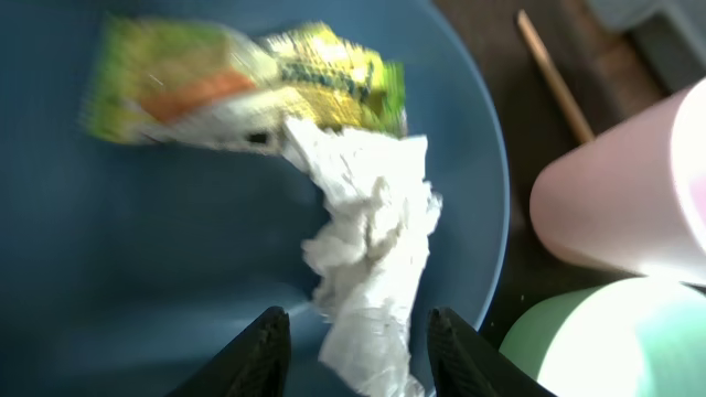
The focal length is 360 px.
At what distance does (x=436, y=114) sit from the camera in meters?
0.166

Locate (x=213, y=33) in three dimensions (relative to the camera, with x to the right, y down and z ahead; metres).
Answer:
(-0.060, -0.070, 0.150)

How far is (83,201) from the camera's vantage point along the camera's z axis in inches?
5.39

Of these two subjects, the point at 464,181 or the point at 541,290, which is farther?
the point at 541,290

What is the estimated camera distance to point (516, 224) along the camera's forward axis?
191mm

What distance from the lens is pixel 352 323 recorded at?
0.120 m

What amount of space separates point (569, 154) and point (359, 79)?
109mm

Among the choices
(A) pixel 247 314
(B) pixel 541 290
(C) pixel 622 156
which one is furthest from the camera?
(B) pixel 541 290

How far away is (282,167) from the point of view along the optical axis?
0.169 m

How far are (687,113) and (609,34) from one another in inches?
6.07

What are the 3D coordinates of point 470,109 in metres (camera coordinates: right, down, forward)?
(0.050, -0.039, 0.155)

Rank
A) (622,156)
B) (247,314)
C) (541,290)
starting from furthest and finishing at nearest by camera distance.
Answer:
(541,290) > (247,314) > (622,156)

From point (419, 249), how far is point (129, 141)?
124 mm

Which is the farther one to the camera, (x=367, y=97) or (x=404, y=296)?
(x=367, y=97)

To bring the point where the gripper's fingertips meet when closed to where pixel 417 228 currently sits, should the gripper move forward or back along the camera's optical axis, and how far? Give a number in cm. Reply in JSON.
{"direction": "forward", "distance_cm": 4.7}

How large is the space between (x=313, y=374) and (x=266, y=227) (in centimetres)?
6.6

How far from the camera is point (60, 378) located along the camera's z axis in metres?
0.110

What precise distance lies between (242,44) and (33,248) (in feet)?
0.348

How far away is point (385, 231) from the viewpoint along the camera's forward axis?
0.138 meters

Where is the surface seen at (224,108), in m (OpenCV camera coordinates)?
(-0.053, -0.037, 0.145)

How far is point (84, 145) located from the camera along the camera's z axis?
0.455 ft

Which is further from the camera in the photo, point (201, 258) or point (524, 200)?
point (524, 200)

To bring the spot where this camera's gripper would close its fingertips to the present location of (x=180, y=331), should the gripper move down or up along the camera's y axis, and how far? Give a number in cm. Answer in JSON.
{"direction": "down", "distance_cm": 1.9}

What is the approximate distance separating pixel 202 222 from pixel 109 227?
0.113 feet

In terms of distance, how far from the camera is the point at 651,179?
0.117 m

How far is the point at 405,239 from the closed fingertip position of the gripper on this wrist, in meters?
0.050

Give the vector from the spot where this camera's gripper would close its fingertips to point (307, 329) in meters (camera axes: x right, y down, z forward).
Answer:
(-0.020, 0.023, 0.062)
